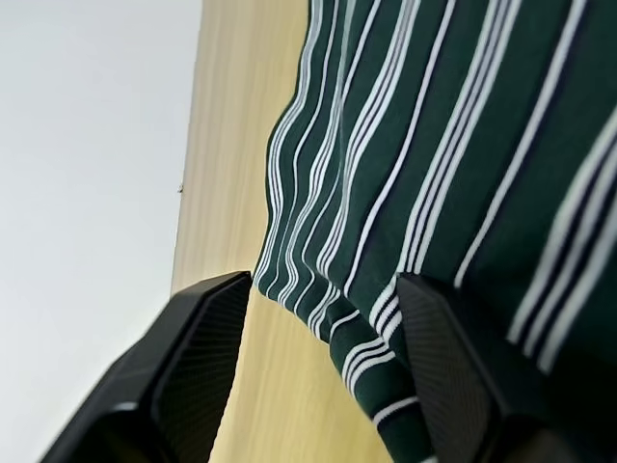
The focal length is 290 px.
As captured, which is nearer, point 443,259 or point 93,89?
point 443,259

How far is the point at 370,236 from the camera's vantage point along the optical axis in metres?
0.117

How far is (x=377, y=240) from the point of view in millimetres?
115

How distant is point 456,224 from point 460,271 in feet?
0.049

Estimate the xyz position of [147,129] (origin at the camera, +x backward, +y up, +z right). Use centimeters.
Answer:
(-53.7, 22.3, -30.3)

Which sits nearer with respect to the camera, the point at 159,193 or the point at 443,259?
the point at 443,259

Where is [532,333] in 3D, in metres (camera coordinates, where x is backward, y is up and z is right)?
(-0.075, -0.021, 0.056)

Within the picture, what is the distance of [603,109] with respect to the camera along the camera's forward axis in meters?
0.063

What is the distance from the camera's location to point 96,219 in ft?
1.789

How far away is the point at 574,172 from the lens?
6.8 centimetres

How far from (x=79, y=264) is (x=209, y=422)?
632 mm

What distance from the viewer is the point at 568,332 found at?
2.70 inches

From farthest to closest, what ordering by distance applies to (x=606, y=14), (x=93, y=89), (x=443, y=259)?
(x=93, y=89), (x=443, y=259), (x=606, y=14)

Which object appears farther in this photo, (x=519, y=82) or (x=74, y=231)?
(x=74, y=231)

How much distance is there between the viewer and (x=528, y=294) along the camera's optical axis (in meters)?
0.076

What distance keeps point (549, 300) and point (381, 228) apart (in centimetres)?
5.6

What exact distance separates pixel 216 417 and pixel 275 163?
17.5 cm

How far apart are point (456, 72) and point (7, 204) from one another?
26.13 inches

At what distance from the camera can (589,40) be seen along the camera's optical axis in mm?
64

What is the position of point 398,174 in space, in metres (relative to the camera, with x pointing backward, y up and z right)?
(-0.109, 0.029, 0.032)

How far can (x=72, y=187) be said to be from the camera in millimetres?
514

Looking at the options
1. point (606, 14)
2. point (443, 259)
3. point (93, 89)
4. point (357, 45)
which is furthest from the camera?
point (93, 89)

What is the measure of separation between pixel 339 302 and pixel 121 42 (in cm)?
59.2
